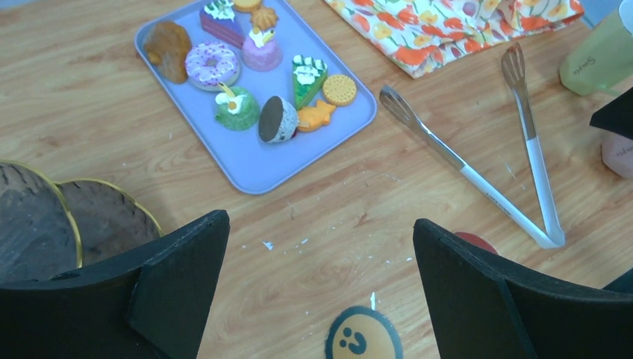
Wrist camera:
Q1. For the green cake at (308, 67) to end up at the purple donut, does it shift right or left?
A1. left

Q2. Is the purple donut less than 110 millimeters wide from edge to edge? Yes or no?
A2. yes

Q3. Quick check: is the pink cake at (262, 55) more than 90 millimeters wide? Yes or no?
A3. no

